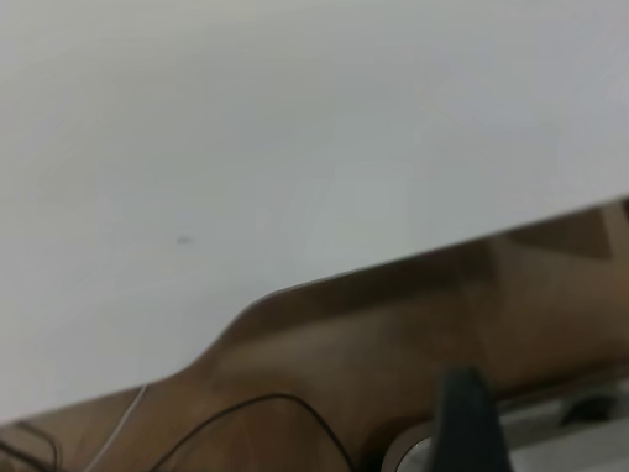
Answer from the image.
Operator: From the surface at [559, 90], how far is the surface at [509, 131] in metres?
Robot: 0.034
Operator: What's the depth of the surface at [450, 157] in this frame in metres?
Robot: 0.377
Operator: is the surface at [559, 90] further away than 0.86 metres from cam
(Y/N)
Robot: N
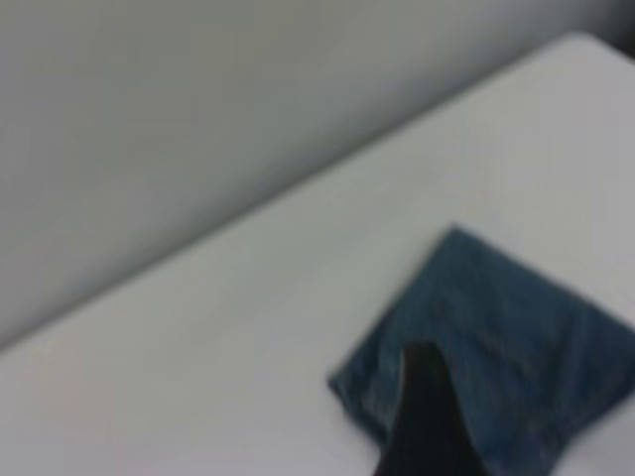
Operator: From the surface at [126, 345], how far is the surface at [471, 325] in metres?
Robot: 0.332
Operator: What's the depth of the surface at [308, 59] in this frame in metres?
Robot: 0.573
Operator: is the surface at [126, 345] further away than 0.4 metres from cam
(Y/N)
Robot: Y
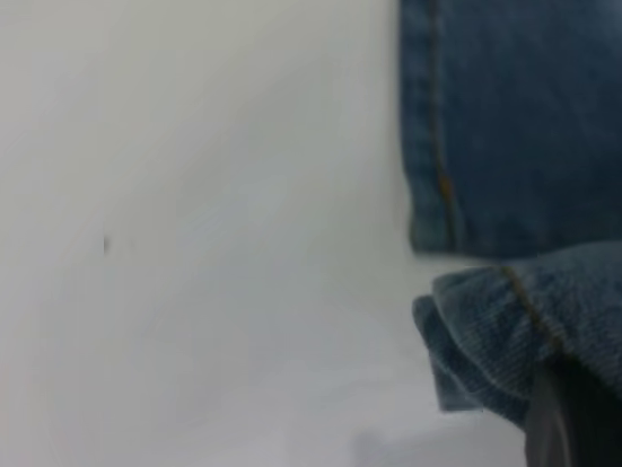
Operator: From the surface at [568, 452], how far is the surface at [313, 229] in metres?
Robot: 0.200
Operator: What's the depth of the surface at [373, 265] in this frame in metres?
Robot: 0.274
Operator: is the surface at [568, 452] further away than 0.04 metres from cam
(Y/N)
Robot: Y
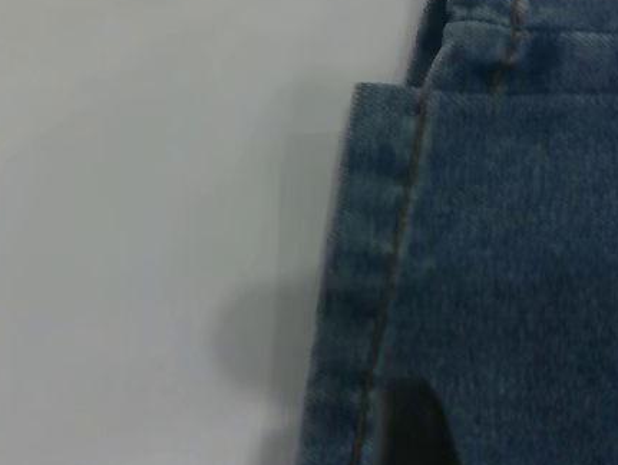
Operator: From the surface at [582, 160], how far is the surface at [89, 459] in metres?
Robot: 0.136
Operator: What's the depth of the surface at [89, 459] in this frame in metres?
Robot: 0.204
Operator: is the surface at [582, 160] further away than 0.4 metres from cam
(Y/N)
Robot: N
